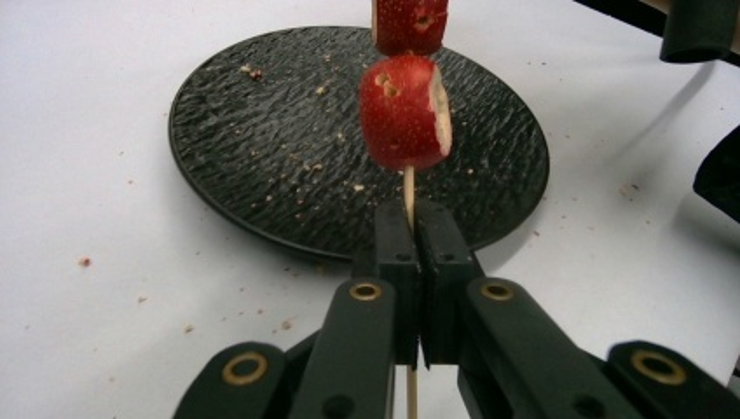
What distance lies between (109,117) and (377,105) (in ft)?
0.664

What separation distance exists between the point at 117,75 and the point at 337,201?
18.2 centimetres

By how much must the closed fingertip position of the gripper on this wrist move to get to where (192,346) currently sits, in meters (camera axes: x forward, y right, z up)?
(0.028, -0.076, -0.044)

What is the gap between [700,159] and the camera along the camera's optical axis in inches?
10.52

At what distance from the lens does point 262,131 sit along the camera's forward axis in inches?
8.25

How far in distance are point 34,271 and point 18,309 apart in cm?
1.7

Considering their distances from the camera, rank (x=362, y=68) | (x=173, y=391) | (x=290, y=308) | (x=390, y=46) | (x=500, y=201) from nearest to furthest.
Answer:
(x=390, y=46) < (x=173, y=391) < (x=290, y=308) < (x=500, y=201) < (x=362, y=68)

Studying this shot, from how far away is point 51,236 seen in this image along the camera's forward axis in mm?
164

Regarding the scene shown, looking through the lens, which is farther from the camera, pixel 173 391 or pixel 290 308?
pixel 290 308

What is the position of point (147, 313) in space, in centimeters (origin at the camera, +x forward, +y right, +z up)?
(14.8, -8.7, -4.1)

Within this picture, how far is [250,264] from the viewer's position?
167 millimetres

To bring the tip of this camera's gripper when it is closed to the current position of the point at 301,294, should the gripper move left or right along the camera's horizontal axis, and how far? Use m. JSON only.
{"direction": "left", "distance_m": 0.039}

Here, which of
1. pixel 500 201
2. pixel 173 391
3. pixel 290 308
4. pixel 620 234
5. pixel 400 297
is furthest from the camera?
pixel 620 234

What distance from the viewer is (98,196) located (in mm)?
181

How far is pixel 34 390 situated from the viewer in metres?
0.126

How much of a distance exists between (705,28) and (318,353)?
0.201 m

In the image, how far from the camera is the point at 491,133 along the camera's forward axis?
23.1 cm

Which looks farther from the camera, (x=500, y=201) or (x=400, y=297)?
(x=500, y=201)

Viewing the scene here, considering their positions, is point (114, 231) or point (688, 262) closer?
point (114, 231)

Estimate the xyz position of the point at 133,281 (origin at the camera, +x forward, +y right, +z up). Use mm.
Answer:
(155, -98, -30)

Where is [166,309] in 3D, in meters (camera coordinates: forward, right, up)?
(0.150, -0.081, -0.040)

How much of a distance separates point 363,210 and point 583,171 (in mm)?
154

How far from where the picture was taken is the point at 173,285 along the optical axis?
15.6 cm

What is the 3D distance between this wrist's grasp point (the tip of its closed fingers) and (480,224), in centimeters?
7.4

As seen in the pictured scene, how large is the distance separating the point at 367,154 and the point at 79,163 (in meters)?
0.150

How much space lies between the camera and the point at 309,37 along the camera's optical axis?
27.1 centimetres

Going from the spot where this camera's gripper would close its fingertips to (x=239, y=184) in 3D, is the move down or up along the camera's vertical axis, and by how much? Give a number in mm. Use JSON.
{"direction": "up", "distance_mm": 19}
